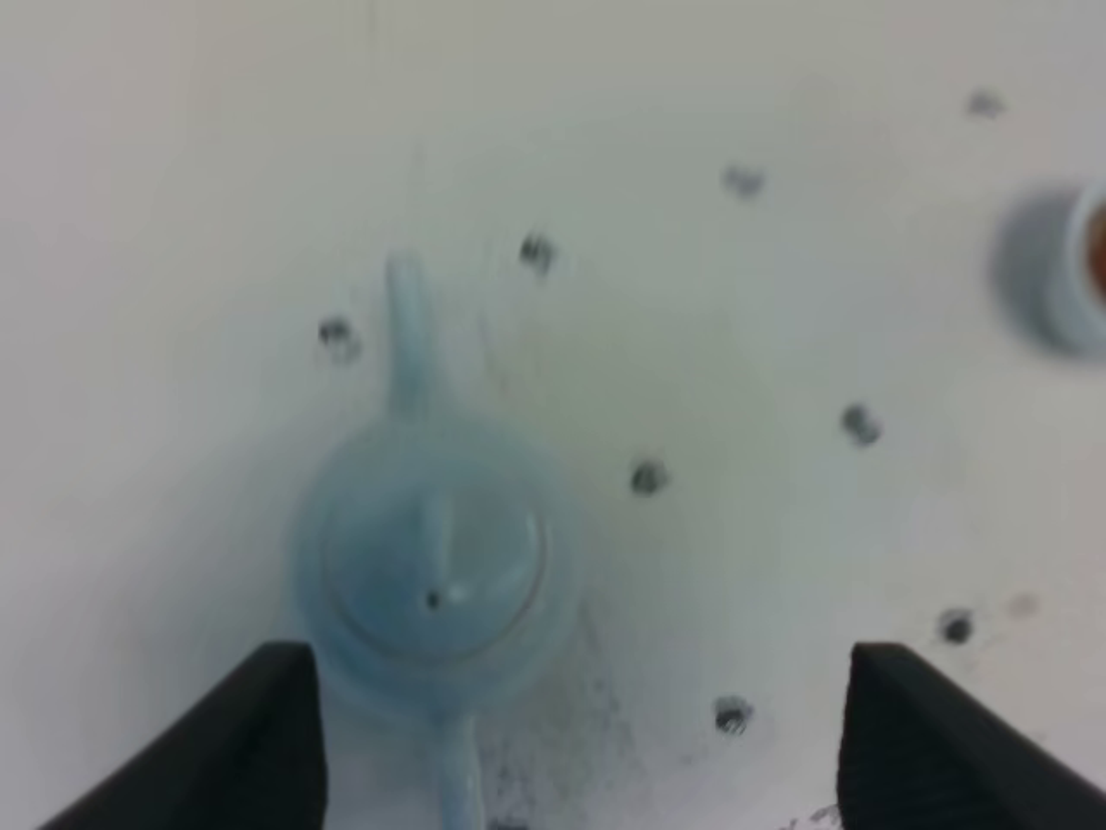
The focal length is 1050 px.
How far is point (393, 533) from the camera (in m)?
0.292
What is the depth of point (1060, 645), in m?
0.309
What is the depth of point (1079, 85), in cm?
34.6
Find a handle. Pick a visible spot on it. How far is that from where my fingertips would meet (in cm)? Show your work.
Where the fingertips would meet: pixel (591, 678), depth ≈ 12.4 cm
Handle: pixel (455, 753), depth ≈ 28.6 cm
Forward = object depth - fingertip depth = 28.6 - 12.4 = 16.2 cm
Right of the fingertips ≈ -3.3 cm
Down from the fingertips ≈ 5.9 cm
Distance = √(forward² + right² + down²) = √(16.2² + (-3.3)² + 5.9²) = 17.6 cm
